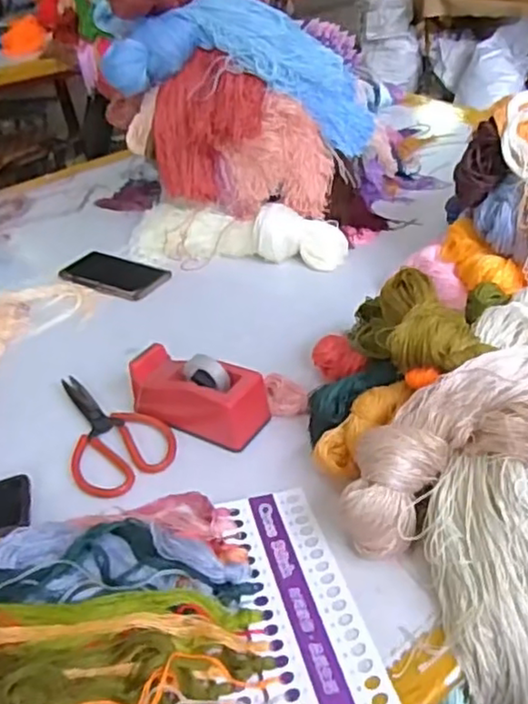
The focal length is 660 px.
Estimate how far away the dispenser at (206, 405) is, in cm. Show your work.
Edge pixels: (128, 368), (270, 420)
Physical span parallel to the image plane ≈ 16.1 cm
Span in pixels = √((270 − 128)² + (420 − 368)²) = 151 px
Distance = focal length × physical span / span in pixels = 660 × 16.1 / 151 = 70.4 cm
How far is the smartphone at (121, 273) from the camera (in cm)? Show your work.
Edge pixels: (59, 275), (171, 273)
Physical span parallel to the image plane ≈ 16.5 cm
Span in pixels = √((171 − 59)² + (275 − 273)²) = 112 px
Distance = focal length × physical span / span in pixels = 660 × 16.5 / 112 = 97.2 cm
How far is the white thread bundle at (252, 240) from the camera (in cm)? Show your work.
Edge pixels: (131, 234), (347, 240)
Physical span parallel to the image plane ≈ 32.6 cm
Span in pixels = √((347 − 131)² + (240 − 234)²) = 216 px
Distance = focal length × physical span / span in pixels = 660 × 32.6 / 216 = 99.6 cm
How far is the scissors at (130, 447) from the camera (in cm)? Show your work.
Edge pixels: (82, 384), (82, 492)
Physical span parallel to the image plane ≈ 11.8 cm
Span in pixels = 492 − 384 = 108 px
Distance = focal length × physical span / span in pixels = 660 × 11.8 / 108 = 72.1 cm
